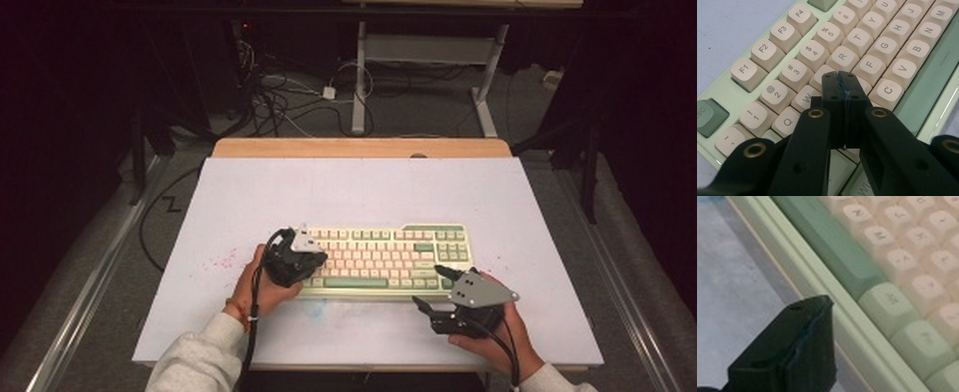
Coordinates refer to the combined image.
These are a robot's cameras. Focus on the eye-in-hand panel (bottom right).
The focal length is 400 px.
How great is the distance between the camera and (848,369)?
175 millimetres

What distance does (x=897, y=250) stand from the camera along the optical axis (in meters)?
0.188

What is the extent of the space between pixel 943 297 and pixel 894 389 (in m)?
0.048

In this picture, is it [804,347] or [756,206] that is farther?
[756,206]

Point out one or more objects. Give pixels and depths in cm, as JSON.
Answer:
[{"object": "keyboard", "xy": [921, 264], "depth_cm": 18.9}]

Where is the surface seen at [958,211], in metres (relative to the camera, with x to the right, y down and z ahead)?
(0.070, -0.045, 0.210)

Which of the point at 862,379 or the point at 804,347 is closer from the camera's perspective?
the point at 804,347

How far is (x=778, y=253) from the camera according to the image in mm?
205

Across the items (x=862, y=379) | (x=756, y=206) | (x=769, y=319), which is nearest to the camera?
(x=862, y=379)

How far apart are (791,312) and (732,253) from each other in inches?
5.15

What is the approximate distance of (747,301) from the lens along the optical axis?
7.83 inches

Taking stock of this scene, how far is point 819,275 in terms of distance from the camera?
0.185m

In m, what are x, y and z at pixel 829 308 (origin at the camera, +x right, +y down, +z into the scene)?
(0.001, 0.004, 0.101)

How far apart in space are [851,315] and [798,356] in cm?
9.1

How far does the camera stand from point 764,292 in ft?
0.667

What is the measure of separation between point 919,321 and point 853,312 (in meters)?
0.029

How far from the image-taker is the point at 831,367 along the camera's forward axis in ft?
0.335

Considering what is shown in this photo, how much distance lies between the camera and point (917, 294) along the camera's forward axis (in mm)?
170
